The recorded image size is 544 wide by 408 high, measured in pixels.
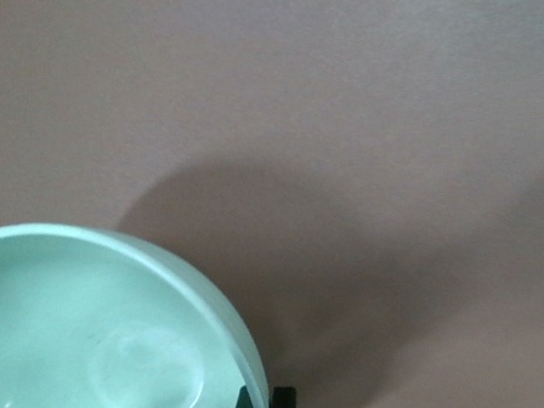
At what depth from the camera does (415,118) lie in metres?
0.183

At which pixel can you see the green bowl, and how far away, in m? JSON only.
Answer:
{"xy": [55, 358], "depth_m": 0.178}

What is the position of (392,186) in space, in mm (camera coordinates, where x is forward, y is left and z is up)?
(189, -49, 7)

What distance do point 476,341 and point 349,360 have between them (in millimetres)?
55

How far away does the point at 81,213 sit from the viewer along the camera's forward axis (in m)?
0.219

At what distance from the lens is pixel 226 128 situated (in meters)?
0.200

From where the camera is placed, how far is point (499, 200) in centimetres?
18.0

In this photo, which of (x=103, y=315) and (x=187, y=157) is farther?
(x=187, y=157)

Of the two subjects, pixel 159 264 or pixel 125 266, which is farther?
pixel 125 266

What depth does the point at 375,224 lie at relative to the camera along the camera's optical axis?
192 millimetres

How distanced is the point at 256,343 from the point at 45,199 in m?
0.117

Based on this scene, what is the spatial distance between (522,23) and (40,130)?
0.203 meters

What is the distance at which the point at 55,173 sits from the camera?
0.720ft

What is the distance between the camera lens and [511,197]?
0.587 ft

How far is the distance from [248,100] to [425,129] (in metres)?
0.072

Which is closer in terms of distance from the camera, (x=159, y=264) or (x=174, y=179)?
(x=159, y=264)

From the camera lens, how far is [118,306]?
6.96 inches

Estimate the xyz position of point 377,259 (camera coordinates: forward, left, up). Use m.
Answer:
(0.194, -0.044, -0.023)
